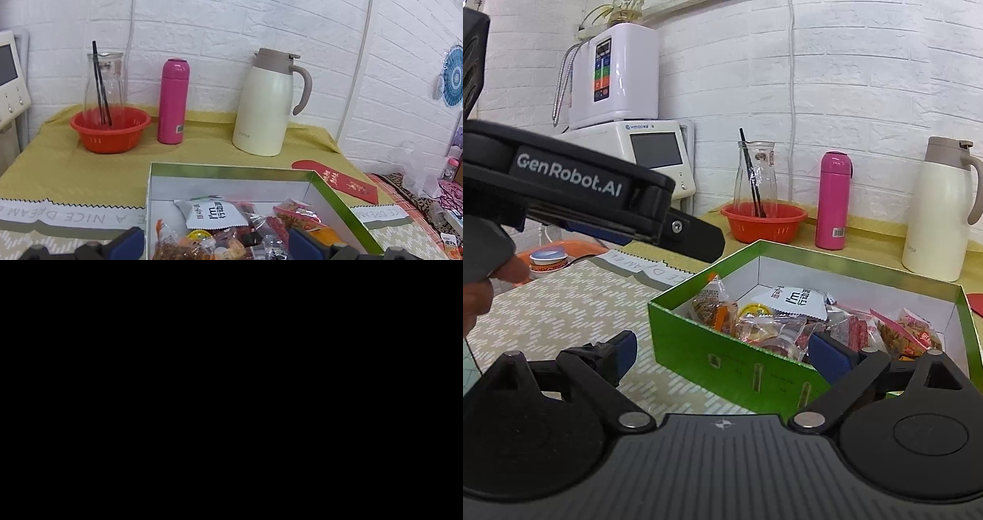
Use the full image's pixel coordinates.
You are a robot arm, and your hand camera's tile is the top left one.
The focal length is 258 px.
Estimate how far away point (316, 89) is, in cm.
70.4
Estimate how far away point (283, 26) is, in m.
0.597
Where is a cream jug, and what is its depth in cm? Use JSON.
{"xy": [265, 105], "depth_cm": 57.7}
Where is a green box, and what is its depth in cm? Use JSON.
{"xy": [344, 216], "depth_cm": 34.7}
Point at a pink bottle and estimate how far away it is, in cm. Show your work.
Location: (173, 101)
Edges: (159, 100), (186, 102)
Apparent span = √((186 − 159)² + (102 − 100)²) = 27 px
Physical span ≈ 6.2 cm
Depth = focal length × physical span / apparent span = 258 × 6.2 / 27 = 59.2 cm
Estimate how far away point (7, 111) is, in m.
0.424
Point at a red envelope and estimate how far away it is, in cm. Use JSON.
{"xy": [341, 181], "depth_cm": 57.1}
